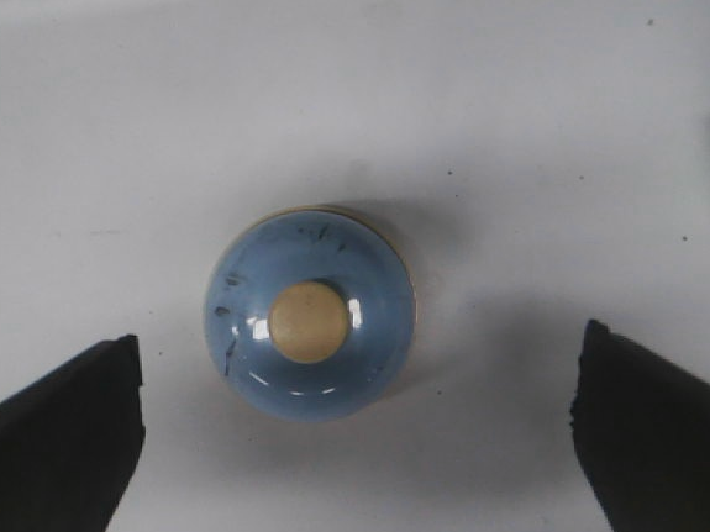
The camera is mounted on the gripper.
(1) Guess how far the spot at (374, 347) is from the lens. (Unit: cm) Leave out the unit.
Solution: 15.7
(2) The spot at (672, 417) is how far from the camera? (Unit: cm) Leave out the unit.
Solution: 7.9
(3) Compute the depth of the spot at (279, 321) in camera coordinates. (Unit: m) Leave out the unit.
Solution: 0.149
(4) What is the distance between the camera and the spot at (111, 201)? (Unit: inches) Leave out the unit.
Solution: 7.5
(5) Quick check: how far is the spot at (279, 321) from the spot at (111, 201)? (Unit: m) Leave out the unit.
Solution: 0.079
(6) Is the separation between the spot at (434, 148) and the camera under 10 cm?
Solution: no
